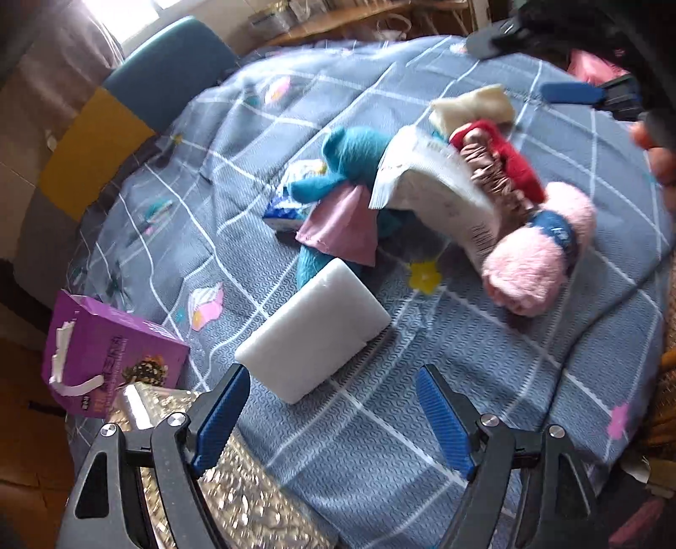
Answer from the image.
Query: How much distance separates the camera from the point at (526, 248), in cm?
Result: 12.2 cm
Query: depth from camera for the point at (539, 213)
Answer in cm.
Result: 13.1 cm
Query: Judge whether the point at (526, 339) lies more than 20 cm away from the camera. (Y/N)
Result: N
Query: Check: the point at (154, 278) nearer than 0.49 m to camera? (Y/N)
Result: Y
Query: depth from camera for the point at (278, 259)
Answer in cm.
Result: 23.8 cm
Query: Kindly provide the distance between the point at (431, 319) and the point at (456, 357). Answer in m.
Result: 0.032 m
